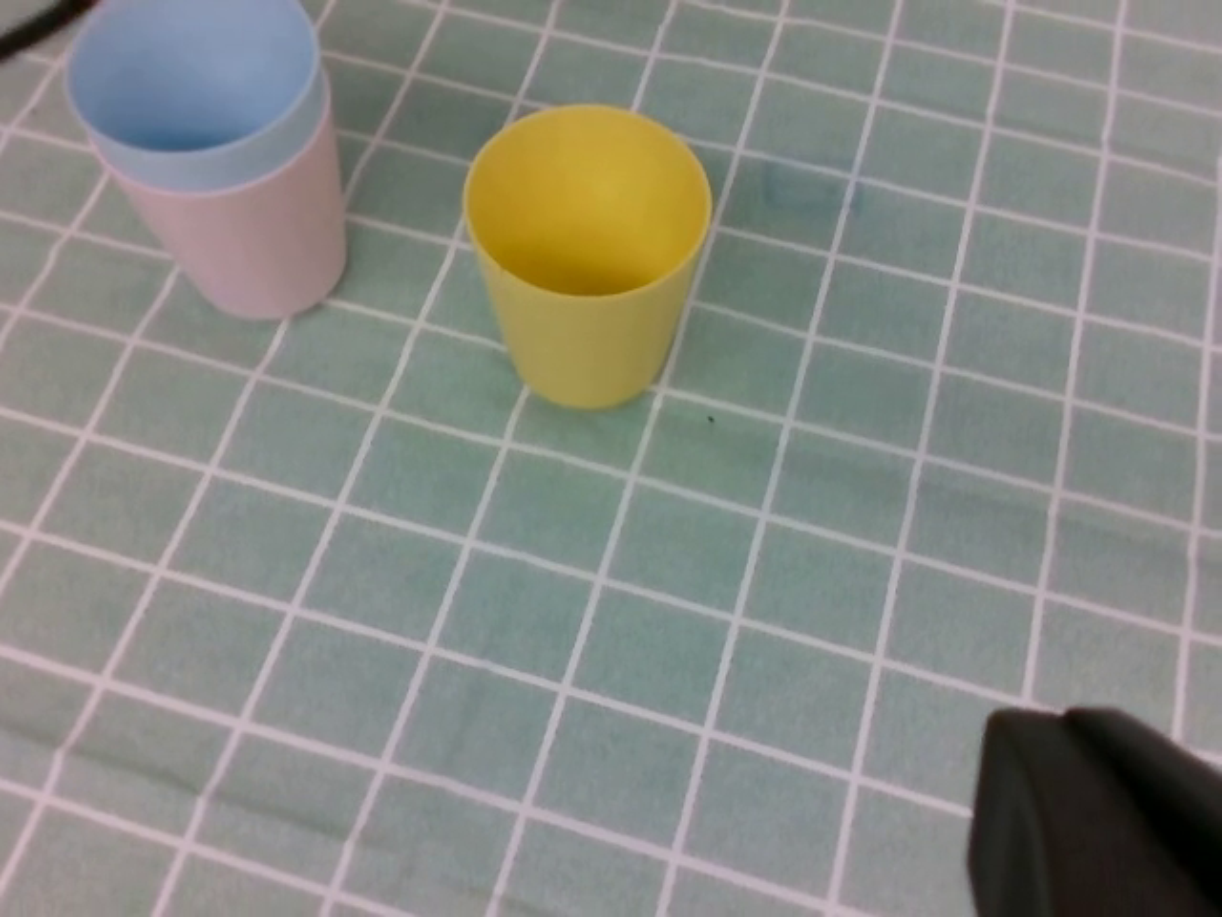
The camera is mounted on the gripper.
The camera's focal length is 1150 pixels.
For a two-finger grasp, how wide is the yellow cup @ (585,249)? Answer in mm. Maybe 75 millimeters.
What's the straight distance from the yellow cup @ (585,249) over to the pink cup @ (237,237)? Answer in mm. roughly 123 millimeters
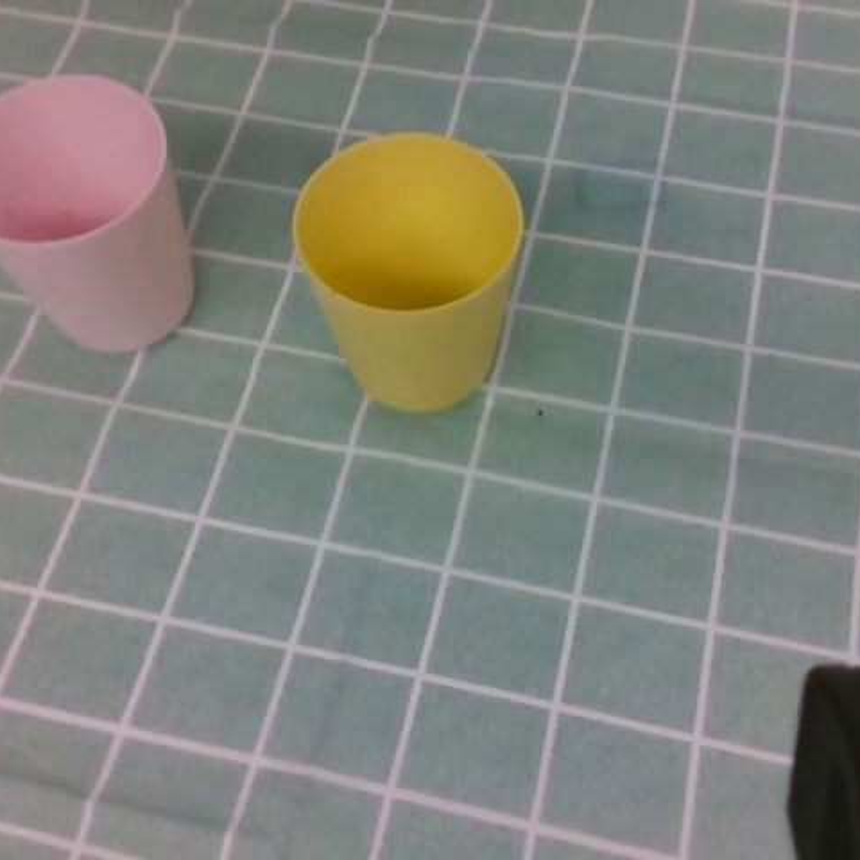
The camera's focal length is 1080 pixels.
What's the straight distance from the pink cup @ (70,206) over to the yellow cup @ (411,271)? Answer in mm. roughly 139 millimeters
